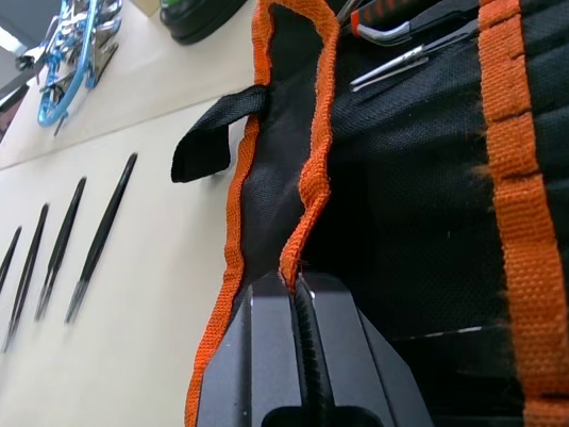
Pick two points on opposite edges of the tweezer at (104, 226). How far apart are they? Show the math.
True span: about 11.4 cm
Edges: (66, 323), (133, 154)
Span in the image = sqrt((133 - 66)^2 + (323 - 154)^2) = 182 px
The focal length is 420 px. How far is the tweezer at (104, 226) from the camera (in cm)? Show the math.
Distance from the camera = focal length * true span / span in the image = 420 * 11.4 / 182 = 26.3 cm
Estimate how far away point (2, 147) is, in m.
0.572
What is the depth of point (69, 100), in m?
0.390
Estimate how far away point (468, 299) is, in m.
0.087
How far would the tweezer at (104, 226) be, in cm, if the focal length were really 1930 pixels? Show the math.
Distance from the camera = focal length * true span / span in the image = 1930 * 11.4 / 182 = 120.9 cm
